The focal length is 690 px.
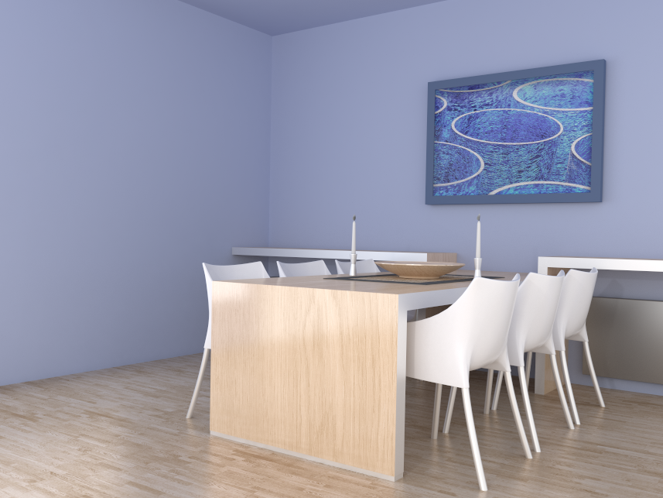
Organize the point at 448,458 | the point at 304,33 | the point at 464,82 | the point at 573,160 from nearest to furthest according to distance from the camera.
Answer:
1. the point at 448,458
2. the point at 573,160
3. the point at 464,82
4. the point at 304,33

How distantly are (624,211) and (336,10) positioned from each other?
8.62 feet

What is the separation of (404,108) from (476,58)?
0.66 m

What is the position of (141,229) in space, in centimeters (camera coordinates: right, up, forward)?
(-137, 14, 496)

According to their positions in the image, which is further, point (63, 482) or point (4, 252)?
point (4, 252)

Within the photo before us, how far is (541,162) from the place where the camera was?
180 inches

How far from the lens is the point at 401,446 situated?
2.65m

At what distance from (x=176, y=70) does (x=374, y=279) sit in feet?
8.75

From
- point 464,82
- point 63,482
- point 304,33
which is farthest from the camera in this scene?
point 304,33

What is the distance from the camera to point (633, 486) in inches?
103

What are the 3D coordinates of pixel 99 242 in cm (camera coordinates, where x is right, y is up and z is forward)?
(-158, 5, 468)

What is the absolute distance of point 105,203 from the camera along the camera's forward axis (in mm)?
4712

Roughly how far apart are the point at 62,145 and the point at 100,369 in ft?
4.98

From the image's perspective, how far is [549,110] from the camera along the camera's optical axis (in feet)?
14.9

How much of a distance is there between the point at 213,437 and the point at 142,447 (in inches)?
12.6

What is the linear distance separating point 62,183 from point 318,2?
90.2 inches

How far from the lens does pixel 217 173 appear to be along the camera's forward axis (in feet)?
18.3

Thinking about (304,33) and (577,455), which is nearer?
(577,455)

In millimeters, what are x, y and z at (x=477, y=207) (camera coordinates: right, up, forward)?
(1050, 294, 4920)

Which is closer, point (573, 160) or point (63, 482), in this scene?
point (63, 482)

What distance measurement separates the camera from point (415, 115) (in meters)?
5.22

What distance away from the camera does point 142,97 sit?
16.2 ft

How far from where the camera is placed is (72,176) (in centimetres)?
450
